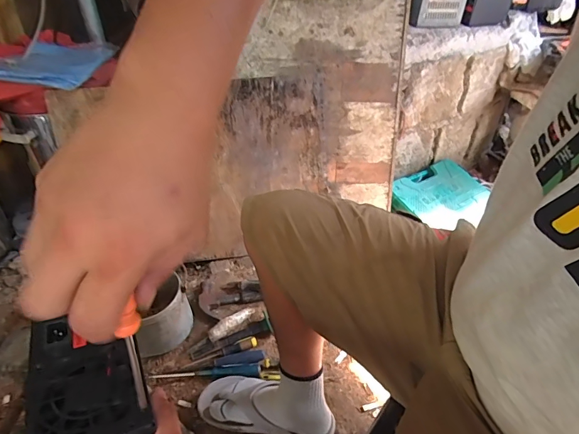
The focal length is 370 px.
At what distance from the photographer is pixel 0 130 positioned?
39.70 inches

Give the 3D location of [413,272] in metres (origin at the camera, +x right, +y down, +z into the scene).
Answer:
(0.144, 0.065, 0.432)

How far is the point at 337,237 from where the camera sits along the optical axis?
0.469 m

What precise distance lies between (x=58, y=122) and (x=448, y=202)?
1161 millimetres

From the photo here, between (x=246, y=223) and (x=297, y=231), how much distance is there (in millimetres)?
83

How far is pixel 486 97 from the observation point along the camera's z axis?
4.345 feet

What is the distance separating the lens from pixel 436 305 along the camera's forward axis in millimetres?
406

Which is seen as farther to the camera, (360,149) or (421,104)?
(421,104)

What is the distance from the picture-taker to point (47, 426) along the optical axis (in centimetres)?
27.6

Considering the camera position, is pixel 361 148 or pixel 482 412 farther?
pixel 361 148

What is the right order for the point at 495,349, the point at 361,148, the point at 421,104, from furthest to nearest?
the point at 421,104 > the point at 361,148 > the point at 495,349

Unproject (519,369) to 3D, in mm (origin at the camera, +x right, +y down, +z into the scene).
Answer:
(158, 105, 255)

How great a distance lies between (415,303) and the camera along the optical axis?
0.420 m

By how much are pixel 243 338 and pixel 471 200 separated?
0.853 m

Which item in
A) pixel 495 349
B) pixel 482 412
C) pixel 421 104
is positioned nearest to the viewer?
pixel 495 349

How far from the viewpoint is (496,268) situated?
279mm

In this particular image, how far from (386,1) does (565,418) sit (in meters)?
0.968

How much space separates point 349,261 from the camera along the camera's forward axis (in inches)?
18.26

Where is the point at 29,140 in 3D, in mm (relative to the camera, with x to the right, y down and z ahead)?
(-704, -208, 1006)

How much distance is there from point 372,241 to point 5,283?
3.628 ft

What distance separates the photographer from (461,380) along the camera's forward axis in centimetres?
32.7
